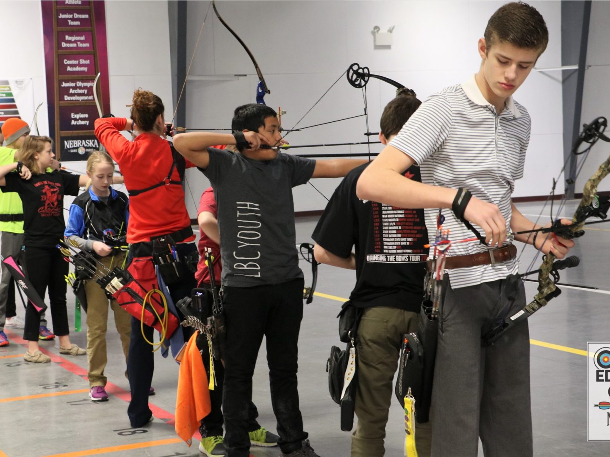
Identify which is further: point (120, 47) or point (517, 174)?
point (120, 47)

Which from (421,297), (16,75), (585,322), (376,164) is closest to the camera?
(376,164)

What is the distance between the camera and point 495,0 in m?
15.9

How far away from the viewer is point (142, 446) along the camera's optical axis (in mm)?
3728

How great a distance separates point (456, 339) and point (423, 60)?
1410 cm

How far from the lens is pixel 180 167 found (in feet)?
12.9

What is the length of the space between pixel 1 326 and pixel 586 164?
14.1 m

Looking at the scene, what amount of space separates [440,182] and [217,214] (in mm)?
1545

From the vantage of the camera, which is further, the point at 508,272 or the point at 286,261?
the point at 286,261

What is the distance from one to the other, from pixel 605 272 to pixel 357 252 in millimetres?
5734

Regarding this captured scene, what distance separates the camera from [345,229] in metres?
2.91

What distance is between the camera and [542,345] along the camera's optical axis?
5222 mm

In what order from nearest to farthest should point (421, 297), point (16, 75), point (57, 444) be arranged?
point (421, 297)
point (57, 444)
point (16, 75)

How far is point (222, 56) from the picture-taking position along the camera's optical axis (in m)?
14.2

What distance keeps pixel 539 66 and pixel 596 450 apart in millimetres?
13674

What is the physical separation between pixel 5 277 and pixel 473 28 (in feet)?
39.6

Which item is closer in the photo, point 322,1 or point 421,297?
point 421,297

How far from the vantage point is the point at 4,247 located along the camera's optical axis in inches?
228

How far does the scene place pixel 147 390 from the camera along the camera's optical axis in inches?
158

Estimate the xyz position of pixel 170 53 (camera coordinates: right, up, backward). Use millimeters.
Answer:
(-2370, 3085, -13873)

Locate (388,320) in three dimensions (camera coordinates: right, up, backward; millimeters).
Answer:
(291, -324, -2776)

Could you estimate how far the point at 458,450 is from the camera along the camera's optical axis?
2020mm

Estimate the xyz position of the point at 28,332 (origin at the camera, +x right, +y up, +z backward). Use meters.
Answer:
(-1.92, -0.72, -5.46)
